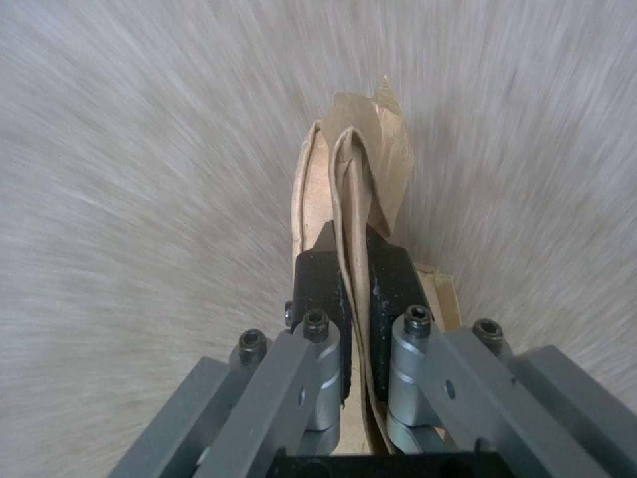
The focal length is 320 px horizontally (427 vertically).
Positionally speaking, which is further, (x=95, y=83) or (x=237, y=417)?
(x=95, y=83)

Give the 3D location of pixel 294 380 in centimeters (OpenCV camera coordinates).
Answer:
(-0.6, 2.4, 7.3)

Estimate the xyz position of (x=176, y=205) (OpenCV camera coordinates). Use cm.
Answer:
(-9.9, -1.8, 22.3)

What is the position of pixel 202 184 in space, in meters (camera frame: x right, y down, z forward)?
(-0.082, -0.029, 0.223)

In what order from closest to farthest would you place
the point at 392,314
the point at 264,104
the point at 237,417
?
the point at 237,417
the point at 392,314
the point at 264,104

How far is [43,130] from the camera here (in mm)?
222

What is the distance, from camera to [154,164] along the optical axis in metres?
0.223

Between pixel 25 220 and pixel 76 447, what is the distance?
4.79 inches

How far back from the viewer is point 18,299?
0.219 meters

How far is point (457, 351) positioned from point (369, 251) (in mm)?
48

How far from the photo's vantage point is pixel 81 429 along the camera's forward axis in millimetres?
217

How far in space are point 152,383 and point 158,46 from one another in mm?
170

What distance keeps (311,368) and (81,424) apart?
0.221 m

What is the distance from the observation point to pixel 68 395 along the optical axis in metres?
0.217

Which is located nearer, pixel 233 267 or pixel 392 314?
pixel 392 314

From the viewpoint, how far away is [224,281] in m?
0.220

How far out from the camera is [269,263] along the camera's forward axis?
22.1 cm

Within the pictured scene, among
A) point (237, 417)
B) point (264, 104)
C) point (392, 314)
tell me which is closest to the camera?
point (237, 417)

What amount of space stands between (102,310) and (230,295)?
8.8cm

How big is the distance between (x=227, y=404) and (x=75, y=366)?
0.670 ft

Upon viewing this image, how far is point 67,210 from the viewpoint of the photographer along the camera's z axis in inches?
8.71

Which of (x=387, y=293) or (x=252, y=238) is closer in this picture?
(x=387, y=293)

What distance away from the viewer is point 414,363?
8.8cm
